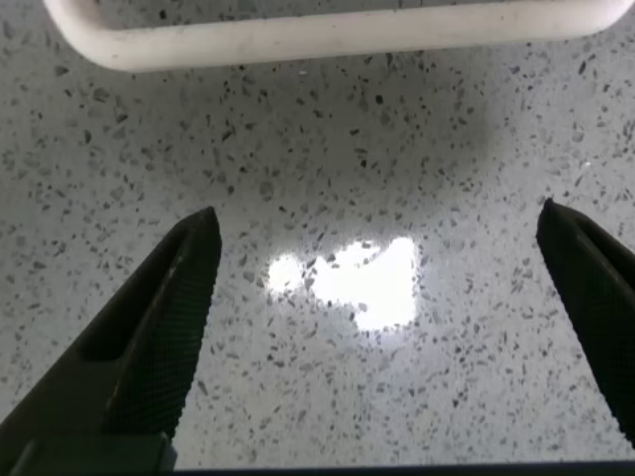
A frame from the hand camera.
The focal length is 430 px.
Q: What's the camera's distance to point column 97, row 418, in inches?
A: About 2.5 inches.
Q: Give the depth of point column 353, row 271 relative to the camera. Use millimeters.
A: It's about 170 millimeters away.
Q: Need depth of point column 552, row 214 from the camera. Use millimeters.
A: Somewhere near 106 millimeters.
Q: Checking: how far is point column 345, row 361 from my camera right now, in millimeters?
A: 183 millimeters, roughly.
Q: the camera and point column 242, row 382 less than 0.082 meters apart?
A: no
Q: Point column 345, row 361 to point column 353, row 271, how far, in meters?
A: Just about 0.041 meters.
